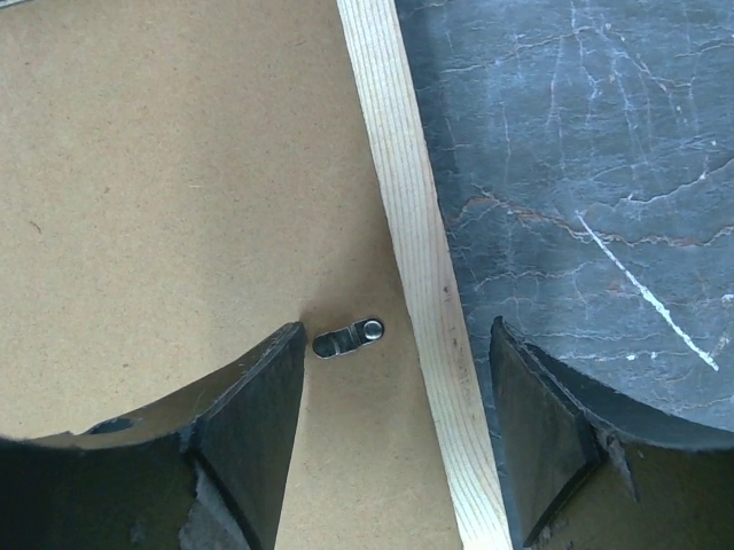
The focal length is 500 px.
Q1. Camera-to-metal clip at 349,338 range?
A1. 0.163 m

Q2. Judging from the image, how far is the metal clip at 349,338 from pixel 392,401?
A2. 0.026 m

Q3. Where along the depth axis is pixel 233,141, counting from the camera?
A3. 0.160 m

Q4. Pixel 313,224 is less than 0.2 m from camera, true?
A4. Yes

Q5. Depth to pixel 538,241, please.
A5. 0.153 m

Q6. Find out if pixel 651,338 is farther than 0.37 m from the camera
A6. No

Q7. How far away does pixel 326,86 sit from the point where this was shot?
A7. 0.154 m

